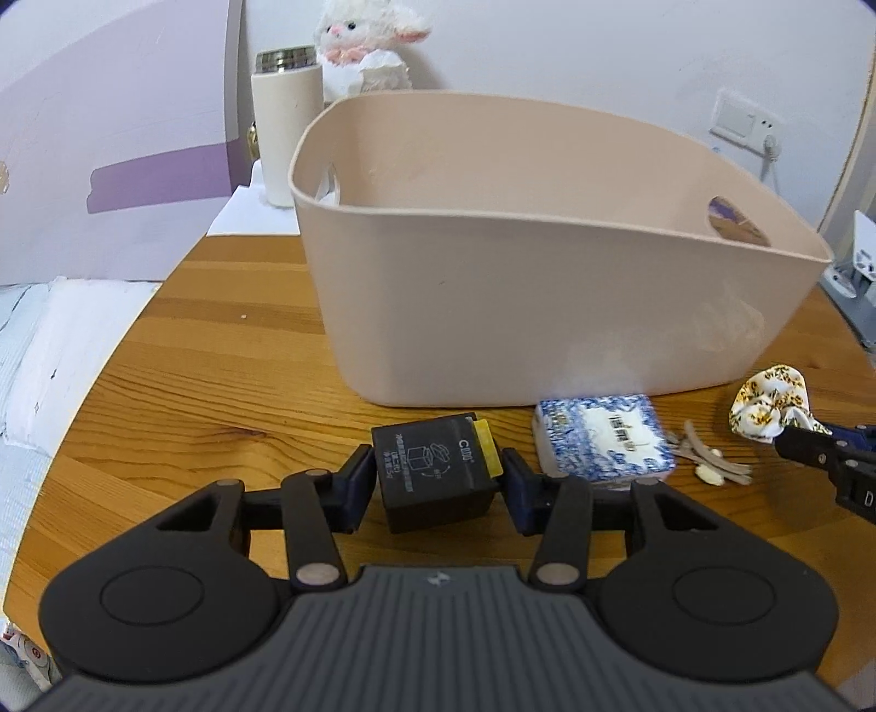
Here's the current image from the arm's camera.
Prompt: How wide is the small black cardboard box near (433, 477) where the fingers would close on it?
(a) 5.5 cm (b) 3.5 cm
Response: b

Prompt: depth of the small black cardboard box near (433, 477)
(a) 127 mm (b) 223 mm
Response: a

